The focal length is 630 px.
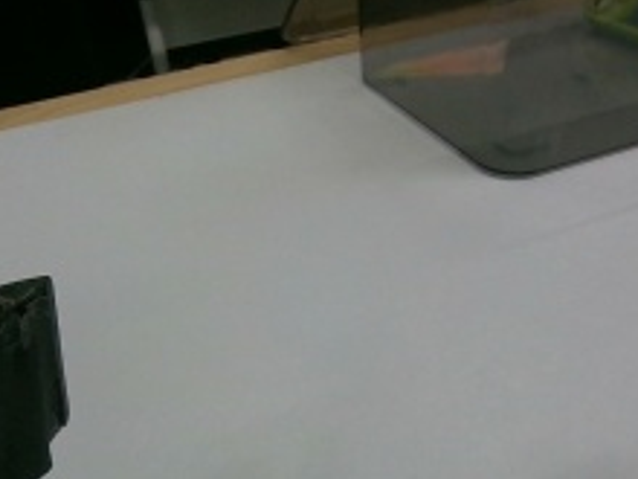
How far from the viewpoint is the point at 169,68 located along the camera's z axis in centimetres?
169.2

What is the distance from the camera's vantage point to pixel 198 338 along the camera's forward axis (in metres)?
0.23

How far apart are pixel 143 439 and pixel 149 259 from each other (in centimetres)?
9.7

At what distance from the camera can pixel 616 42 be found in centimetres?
27.6

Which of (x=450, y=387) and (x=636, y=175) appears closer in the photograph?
(x=450, y=387)

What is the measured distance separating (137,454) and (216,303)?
2.78 inches

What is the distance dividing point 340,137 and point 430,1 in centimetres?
8.2

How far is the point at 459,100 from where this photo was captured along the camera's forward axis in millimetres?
313

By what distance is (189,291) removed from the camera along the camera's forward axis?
249mm

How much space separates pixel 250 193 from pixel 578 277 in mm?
154

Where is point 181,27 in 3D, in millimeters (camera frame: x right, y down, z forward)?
(-358, -547, 1667)

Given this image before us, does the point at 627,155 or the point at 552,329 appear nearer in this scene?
the point at 552,329

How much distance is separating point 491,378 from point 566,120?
0.14 metres

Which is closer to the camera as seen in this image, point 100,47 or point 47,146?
point 47,146

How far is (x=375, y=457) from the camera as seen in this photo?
180 millimetres

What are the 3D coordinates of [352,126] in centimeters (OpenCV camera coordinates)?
(1.9, -6.3, 36.1)

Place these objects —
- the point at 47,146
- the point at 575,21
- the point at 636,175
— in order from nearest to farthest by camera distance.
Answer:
the point at 575,21
the point at 636,175
the point at 47,146

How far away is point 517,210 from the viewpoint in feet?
0.92

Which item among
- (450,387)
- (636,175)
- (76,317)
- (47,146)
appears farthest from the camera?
(47,146)

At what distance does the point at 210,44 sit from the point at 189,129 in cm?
143.6

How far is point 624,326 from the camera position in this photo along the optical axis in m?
0.22

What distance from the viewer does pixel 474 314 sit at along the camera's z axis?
0.745 feet

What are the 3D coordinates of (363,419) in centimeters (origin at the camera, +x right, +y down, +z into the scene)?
(1.4, 5.6, 19.2)
